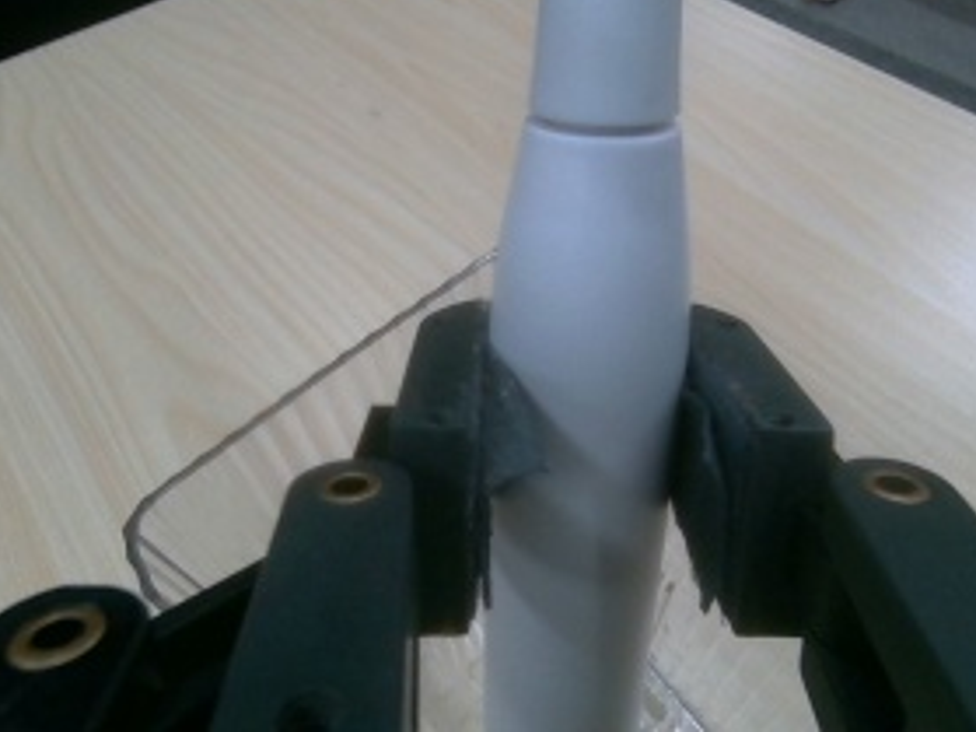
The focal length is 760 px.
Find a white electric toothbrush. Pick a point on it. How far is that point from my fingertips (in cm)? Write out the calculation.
Where the fingertips would meet: at (565, 355), depth ≈ 11.2 cm
White electric toothbrush: at (592, 264), depth ≈ 8.3 cm
Forward = object depth - fingertip depth = 8.3 - 11.2 = -2.9 cm
Right of the fingertips ≈ 0.1 cm
Down from the fingertips ≈ -1.2 cm
Total distance = √(forward² + right² + down²) = √((-2.9)² + 0.1² + (-1.2)²) = 3.1 cm
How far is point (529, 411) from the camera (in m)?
0.089
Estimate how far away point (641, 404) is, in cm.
8.8
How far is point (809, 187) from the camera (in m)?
0.325
